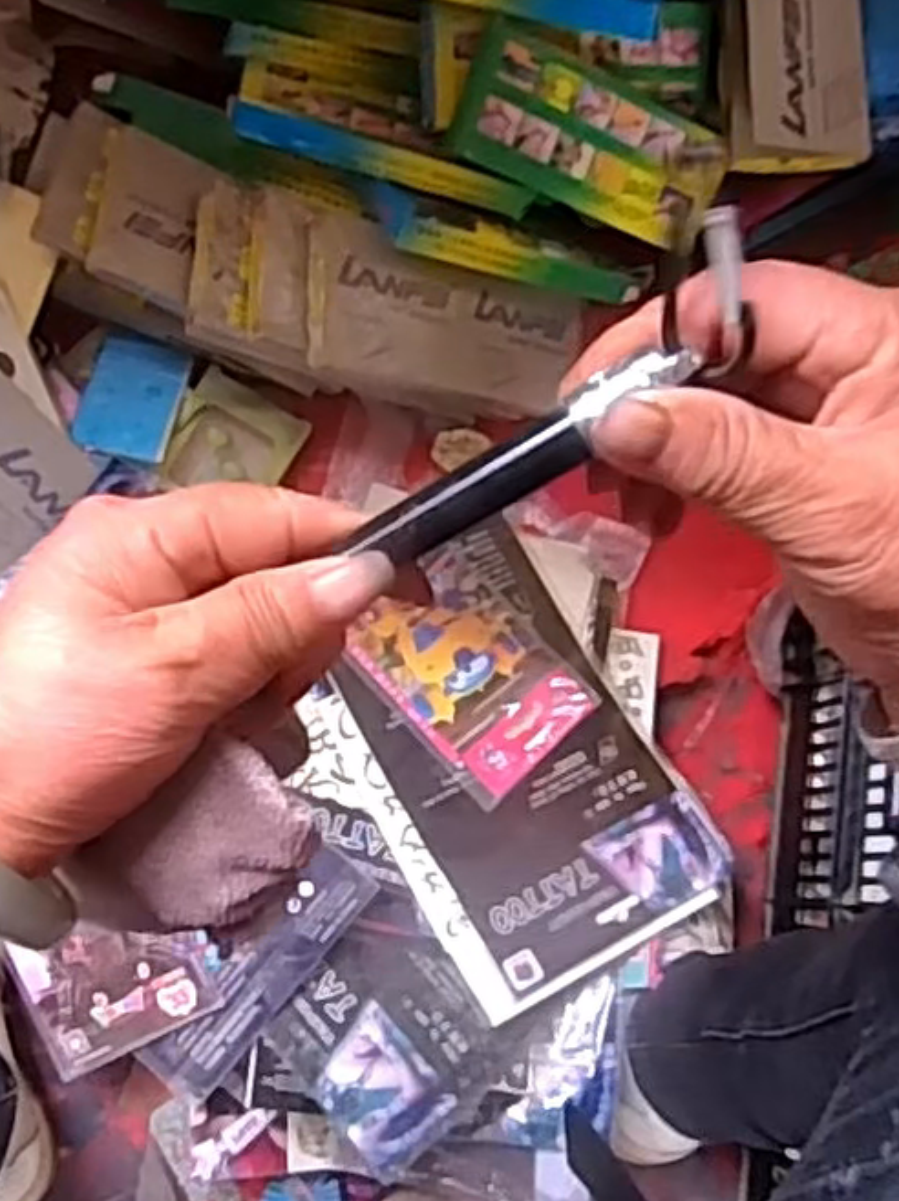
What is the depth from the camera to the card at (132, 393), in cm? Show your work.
Edge pixels: (153, 341), (109, 460)
Actual size across the line of sight ≈ 8.0 cm
Size in pixels = sqrt((153 - 109)^2 + (460 - 341)^2) = 127 px
Focal length ≈ 1200 px
Depth = focal length * actual size / size in pixels = 1200 * 8.0 / 127 = 75.6 cm
